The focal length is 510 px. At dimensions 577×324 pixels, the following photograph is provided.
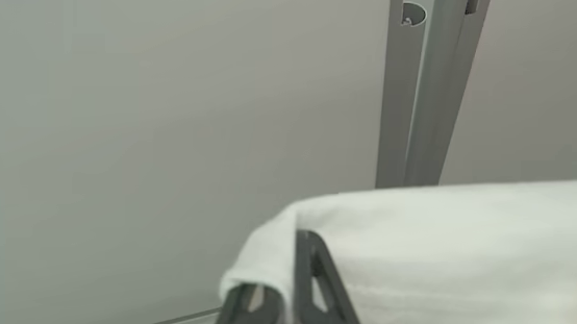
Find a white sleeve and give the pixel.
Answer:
(500,267)

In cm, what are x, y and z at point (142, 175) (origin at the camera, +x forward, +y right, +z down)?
(43.3, -12.5, 1.2)

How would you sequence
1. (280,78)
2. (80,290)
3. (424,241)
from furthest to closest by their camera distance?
(80,290), (280,78), (424,241)

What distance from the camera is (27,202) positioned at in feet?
1.417

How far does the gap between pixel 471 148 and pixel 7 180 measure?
41.5cm

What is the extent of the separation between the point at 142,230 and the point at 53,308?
185 mm

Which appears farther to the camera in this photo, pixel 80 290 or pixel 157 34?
pixel 80 290

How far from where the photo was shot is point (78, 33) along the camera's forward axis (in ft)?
1.069

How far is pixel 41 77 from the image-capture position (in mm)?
344

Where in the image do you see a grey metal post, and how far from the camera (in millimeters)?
(440, 17), 373 millimeters

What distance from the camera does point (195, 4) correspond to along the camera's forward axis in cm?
32.8

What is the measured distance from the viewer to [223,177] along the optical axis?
0.454 metres

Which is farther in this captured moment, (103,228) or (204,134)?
(103,228)

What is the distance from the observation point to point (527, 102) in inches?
17.99

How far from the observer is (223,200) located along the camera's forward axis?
1.574ft

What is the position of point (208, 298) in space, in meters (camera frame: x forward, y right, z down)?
(0.616, -0.099, 0.170)

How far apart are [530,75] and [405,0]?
0.149 meters

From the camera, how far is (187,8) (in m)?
0.329

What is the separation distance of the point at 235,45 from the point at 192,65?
0.034 m
